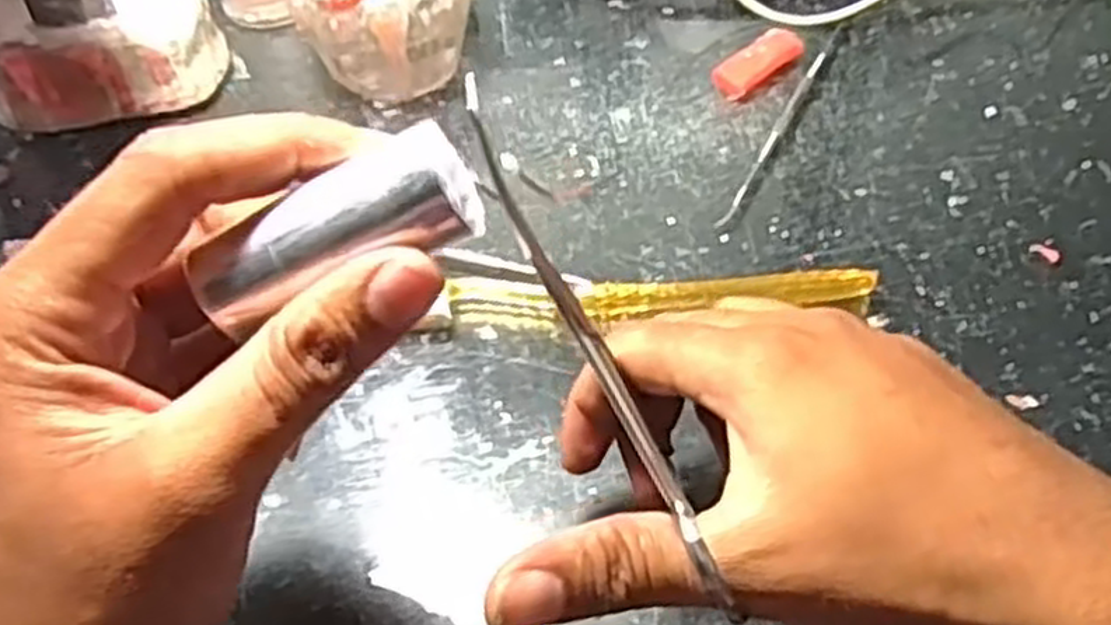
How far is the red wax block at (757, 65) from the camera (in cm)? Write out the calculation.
Edges: (717, 92), (797, 33)
Actual size ~ 4.4 cm
Size in pixels = sqrt((797 - 717)**2 + (92 - 33)**2) = 99 px
Focal length ~ 1020 px
Distance = focal length * actual size / size in pixels = 1020 * 4.4 / 99 = 45.3 cm
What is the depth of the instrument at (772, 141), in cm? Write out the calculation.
Edges: (841, 26), (722, 232)
Actual size ~ 10.2 cm
Size in pixels = sqrt((841 - 722)**2 + (232 - 26)**2) = 238 px
Distance = focal length * actual size / size in pixels = 1020 * 10.2 / 238 = 43.7 cm
